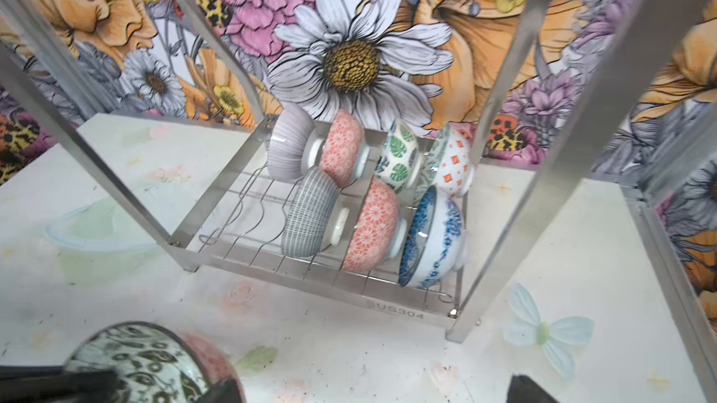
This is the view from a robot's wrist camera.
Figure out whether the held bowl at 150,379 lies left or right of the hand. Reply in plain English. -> left
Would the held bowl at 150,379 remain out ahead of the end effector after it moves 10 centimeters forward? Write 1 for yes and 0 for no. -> 0
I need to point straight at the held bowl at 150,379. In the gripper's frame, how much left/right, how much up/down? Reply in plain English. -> It's 14.0 centimeters left and 6.8 centimeters down in the gripper's frame.
